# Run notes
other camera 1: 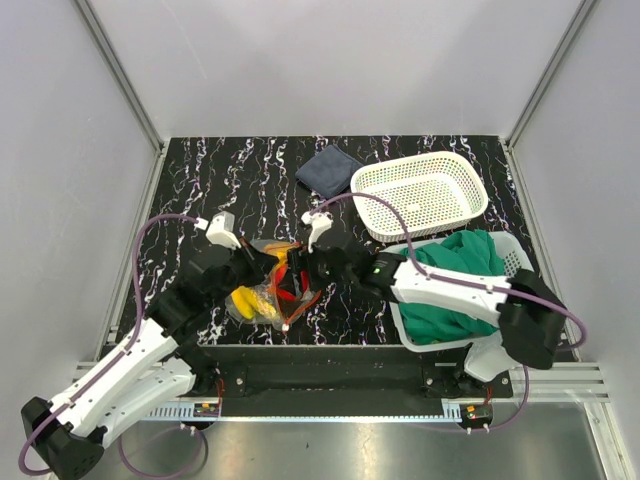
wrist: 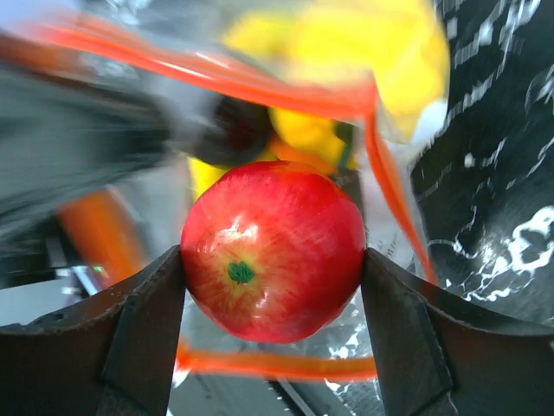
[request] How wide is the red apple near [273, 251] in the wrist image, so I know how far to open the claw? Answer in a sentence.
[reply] The span of the red apple near [273, 251] in the wrist image from edge to edge is 6.6 cm.
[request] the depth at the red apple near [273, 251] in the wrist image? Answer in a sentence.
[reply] The red apple near [273, 251] in the wrist image is at a depth of 11.2 cm.
